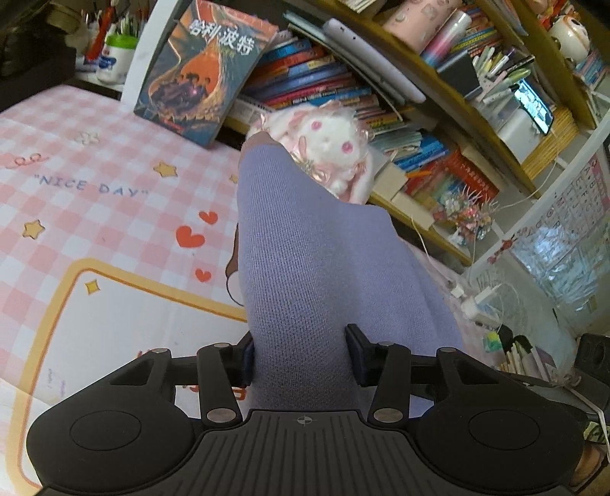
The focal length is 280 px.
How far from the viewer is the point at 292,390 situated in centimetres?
11.5

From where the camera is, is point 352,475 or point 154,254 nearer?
point 352,475

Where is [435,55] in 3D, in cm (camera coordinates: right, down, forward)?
(23.7, -38.1, 37.9)

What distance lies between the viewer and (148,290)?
0.224 metres

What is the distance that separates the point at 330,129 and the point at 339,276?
33.1cm

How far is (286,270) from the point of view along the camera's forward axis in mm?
139

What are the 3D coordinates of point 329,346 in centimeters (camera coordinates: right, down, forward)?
(1.1, 3.8, 12.6)

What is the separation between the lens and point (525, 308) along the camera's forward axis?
1040 millimetres

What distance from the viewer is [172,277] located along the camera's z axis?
0.247 m

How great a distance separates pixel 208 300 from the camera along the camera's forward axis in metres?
0.254

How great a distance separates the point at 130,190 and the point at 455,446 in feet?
1.168

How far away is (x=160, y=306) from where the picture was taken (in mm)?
221

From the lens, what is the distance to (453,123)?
1.884 ft

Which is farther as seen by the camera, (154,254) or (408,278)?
(154,254)

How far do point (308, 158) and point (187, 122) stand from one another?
21.0 cm

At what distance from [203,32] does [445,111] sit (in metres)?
0.537

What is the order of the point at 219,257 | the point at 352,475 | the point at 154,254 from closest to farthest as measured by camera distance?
the point at 352,475, the point at 154,254, the point at 219,257

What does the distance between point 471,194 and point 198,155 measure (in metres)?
0.631

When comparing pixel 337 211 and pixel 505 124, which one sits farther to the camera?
pixel 505 124

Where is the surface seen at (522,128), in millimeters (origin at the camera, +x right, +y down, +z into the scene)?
(462, -289, 425)

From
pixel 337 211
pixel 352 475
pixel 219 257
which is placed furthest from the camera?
pixel 219 257

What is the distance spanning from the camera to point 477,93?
15.40 inches

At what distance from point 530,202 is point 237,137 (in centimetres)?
74.0
